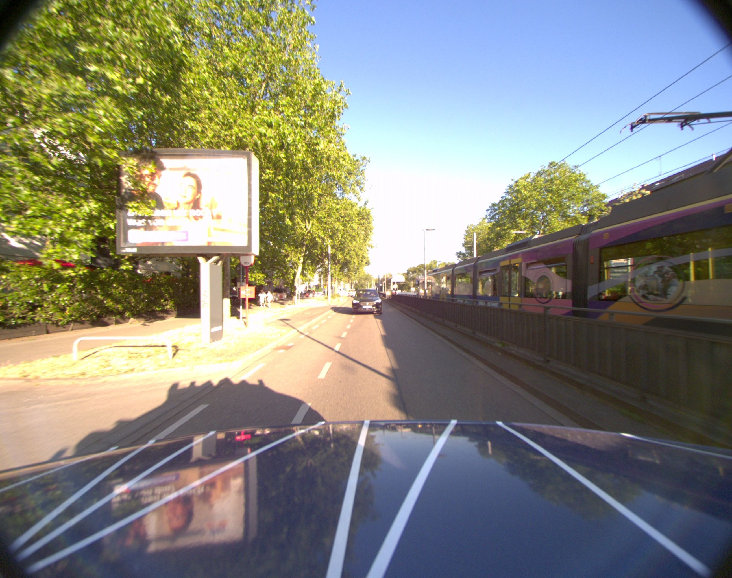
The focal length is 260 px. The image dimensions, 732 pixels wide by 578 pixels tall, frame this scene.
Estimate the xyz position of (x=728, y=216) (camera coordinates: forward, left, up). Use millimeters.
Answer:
(3894, -5471, 1144)

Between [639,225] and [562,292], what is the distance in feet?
7.62

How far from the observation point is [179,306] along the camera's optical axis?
1590cm

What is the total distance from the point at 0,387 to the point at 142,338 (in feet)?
16.3

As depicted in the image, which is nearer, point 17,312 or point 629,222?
point 629,222

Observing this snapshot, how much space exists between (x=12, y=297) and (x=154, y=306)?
558 cm

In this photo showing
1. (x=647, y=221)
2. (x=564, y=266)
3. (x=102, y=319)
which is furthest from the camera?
(x=102, y=319)

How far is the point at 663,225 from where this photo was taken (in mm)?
4745

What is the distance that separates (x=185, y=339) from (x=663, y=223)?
1218 centimetres

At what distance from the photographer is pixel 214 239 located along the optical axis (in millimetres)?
7027

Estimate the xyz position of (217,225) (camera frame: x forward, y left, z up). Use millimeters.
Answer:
(7008, 4078, 1802)

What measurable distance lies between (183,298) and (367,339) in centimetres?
1308

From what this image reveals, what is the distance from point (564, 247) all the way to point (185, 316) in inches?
767

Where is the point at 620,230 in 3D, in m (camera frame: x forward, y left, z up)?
(5.67, -5.58, 1.36)

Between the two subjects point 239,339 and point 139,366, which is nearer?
point 139,366

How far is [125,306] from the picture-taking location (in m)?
11.4

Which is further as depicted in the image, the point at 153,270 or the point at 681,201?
the point at 153,270

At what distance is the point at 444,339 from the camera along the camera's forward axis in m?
7.64

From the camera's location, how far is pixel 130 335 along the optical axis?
9.52 metres

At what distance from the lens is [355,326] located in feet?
38.4

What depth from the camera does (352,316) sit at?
16.0m

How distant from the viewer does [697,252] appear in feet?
20.1

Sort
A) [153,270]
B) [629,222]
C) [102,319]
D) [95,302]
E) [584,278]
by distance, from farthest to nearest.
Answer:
1. [153,270]
2. [102,319]
3. [95,302]
4. [584,278]
5. [629,222]
